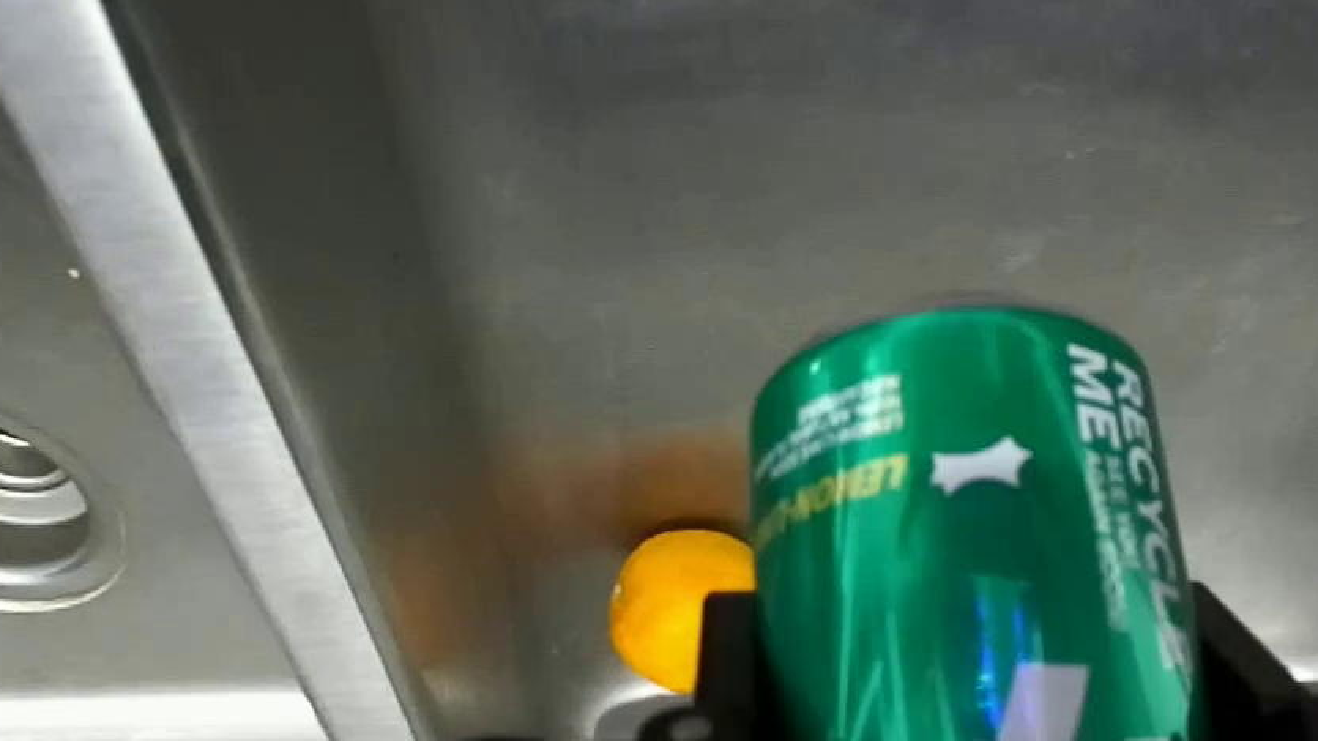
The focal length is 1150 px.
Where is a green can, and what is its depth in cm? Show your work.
Position in the image: (967, 541)
Opposite edges: (764, 640), (1188, 587)
Apparent size = sqrt((1188 - 764)^2 + (640 - 587)^2) = 427 px
Physical size ≈ 5.2 cm
Distance = focal length * physical size / apparent size = 1150 * 5.2 / 427 = 14.0 cm
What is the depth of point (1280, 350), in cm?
37.5
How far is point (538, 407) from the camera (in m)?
0.377
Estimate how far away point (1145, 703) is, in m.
0.127
